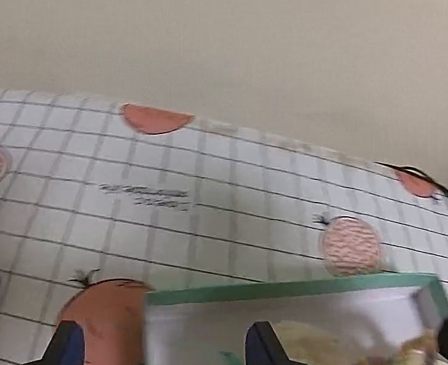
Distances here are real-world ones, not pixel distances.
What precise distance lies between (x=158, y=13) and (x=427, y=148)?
0.366 m

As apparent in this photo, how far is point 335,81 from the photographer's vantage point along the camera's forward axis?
1.317ft

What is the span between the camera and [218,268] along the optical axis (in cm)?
25.5

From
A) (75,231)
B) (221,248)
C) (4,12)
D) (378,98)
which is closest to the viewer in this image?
(75,231)

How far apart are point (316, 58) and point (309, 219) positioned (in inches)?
7.24

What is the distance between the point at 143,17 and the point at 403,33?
0.911ft

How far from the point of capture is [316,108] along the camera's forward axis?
42.5cm

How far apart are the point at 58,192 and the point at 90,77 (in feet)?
0.593

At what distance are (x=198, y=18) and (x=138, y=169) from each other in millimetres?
175

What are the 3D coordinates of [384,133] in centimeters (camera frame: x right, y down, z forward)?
(20.2, -6.5, 44.1)

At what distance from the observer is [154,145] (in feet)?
1.065

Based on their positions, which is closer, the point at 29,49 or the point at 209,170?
the point at 209,170

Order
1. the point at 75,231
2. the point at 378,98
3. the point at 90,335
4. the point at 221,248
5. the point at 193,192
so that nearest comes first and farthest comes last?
the point at 90,335
the point at 75,231
the point at 221,248
the point at 193,192
the point at 378,98

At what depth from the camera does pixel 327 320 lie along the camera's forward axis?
24.1 cm

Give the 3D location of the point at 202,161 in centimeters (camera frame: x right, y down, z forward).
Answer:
(-1.8, -1.8, 32.5)

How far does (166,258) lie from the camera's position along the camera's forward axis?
250 millimetres

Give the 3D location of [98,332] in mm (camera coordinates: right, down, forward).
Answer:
(-73, 89, 201)

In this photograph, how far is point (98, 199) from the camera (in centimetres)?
27.1

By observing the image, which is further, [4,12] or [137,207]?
[4,12]

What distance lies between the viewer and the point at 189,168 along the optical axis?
1.034ft

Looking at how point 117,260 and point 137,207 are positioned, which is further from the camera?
point 137,207

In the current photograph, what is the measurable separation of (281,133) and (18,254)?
0.323 m

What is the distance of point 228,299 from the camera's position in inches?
8.60
